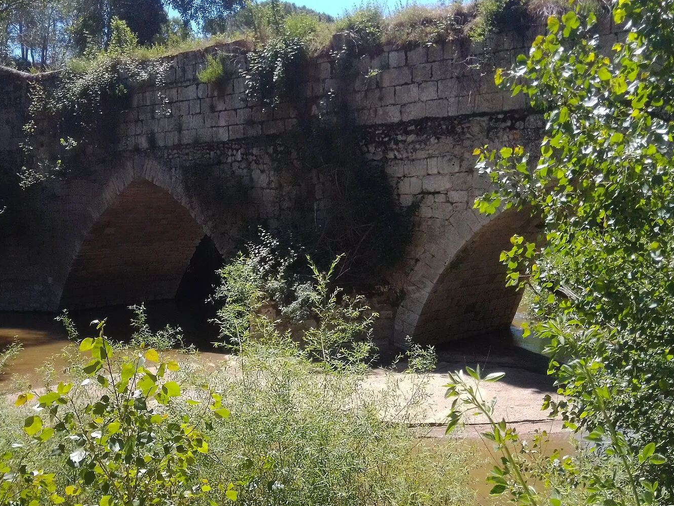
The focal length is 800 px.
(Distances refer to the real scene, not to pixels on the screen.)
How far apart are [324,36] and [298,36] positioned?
13.8 inches

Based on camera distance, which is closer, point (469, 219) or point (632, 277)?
point (632, 277)

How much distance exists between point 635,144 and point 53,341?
29.6ft

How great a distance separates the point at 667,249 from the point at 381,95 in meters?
6.24

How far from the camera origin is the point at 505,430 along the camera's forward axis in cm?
167

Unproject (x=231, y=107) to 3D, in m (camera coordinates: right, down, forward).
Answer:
(-1.31, -1.80, 9.91)

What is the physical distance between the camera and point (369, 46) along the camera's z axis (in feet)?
28.2

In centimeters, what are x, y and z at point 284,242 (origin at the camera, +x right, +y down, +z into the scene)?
(-60, -12, 909)

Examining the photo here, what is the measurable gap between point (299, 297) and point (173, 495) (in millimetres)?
4615

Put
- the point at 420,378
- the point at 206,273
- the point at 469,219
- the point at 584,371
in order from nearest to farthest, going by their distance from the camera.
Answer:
the point at 584,371 < the point at 420,378 < the point at 469,219 < the point at 206,273

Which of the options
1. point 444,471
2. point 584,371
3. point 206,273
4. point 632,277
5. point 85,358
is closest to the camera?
point 584,371

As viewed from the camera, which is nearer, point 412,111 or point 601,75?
point 601,75

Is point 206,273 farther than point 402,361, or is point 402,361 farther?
point 206,273

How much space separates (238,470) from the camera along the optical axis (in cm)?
278

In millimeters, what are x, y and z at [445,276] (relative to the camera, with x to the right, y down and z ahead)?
(1112, 240, 8380)

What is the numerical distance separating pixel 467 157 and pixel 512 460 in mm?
6649

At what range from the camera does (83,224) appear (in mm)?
11928

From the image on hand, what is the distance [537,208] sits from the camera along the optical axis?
3.06m

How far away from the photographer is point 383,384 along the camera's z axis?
18.1 ft

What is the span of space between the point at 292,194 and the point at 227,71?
5.88ft

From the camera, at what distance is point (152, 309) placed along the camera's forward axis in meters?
13.5

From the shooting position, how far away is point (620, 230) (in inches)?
104

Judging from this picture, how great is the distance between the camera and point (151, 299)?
14169 mm
